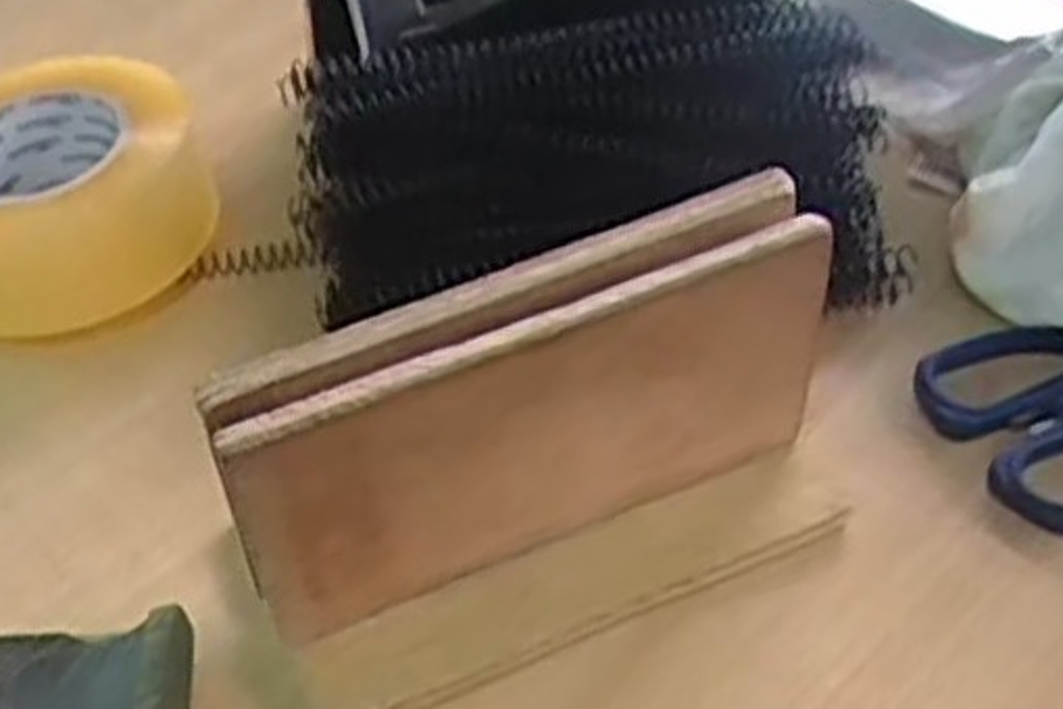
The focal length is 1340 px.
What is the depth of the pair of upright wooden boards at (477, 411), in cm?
42.2
